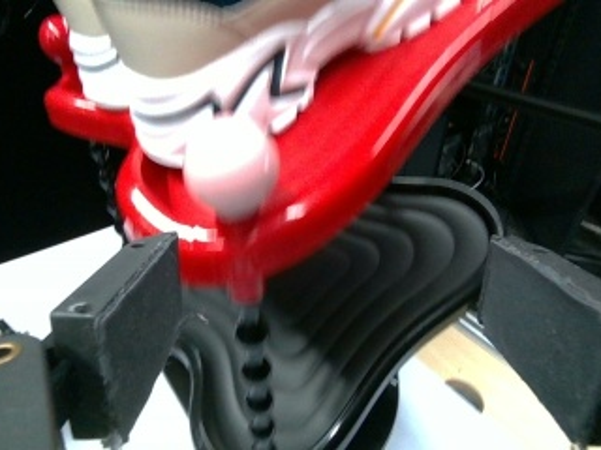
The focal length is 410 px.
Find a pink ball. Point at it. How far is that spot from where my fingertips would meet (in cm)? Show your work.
Where the fingertips would meet: pixel (322, 256), depth ≈ 11.2 cm
Pink ball: pixel (233, 169), depth ≈ 12.0 cm
Ahead = object depth - fingertip depth = 12.0 - 11.2 = 0.8 cm
Right of the fingertips ≈ -2.5 cm
Down from the fingertips ≈ -2.5 cm
Total distance = √(ahead² + right² + down²) = √(0.8² + (-2.5)² + (-2.5)²) = 3.6 cm
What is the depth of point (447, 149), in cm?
173.6
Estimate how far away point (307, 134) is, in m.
0.173
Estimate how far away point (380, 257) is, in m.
0.341
